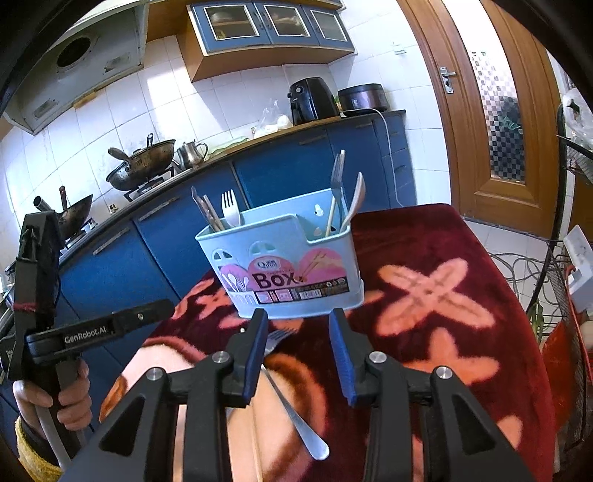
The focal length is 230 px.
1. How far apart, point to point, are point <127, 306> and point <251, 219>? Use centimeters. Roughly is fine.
Roughly 63 centimetres.
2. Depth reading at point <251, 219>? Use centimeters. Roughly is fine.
Roughly 31 centimetres.
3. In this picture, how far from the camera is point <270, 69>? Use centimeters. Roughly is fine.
Roughly 111 centimetres.
